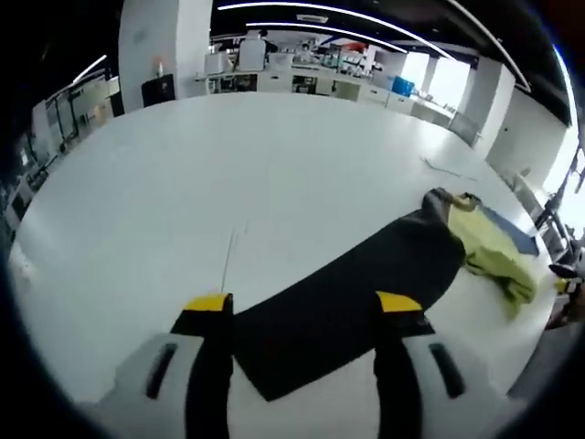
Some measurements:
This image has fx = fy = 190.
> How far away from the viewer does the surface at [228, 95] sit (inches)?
29.0 inches
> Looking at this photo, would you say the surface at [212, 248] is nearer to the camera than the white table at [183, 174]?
yes
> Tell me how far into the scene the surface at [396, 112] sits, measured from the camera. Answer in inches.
33.2 inches
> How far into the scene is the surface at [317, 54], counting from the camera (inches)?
168.7 inches
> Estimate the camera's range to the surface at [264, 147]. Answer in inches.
15.1 inches
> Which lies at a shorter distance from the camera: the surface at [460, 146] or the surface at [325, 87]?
the surface at [460, 146]
